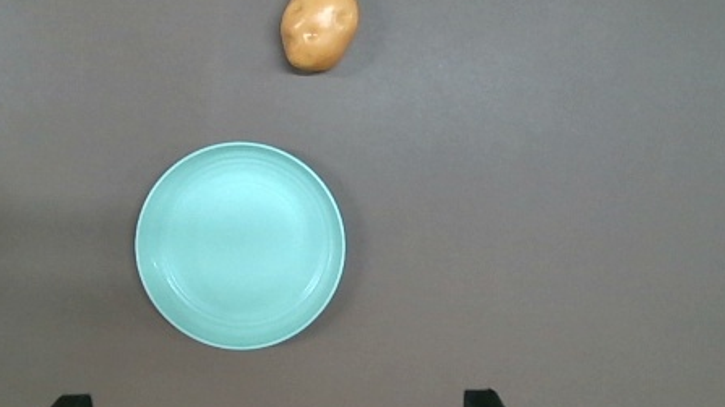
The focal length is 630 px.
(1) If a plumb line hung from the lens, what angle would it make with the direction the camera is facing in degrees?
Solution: 8°
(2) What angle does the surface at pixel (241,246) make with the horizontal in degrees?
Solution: 0°
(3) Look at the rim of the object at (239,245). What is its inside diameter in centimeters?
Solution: 18.3 centimetres
